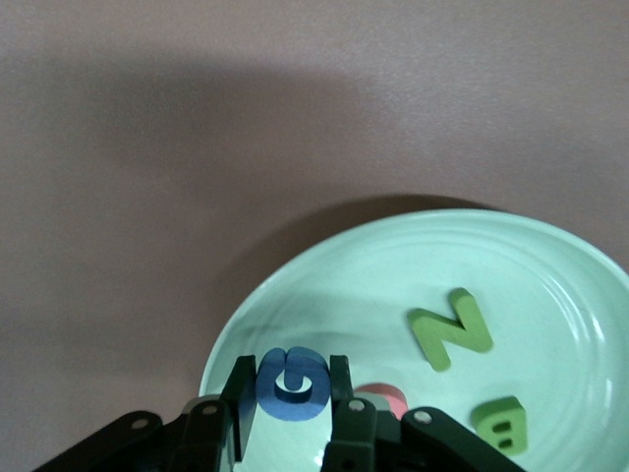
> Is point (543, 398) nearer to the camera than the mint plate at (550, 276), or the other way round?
Going with the mint plate at (550, 276).
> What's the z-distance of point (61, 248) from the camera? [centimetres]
I'd say 15.8 centimetres.
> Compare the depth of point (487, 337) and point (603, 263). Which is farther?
Point (487, 337) is farther.
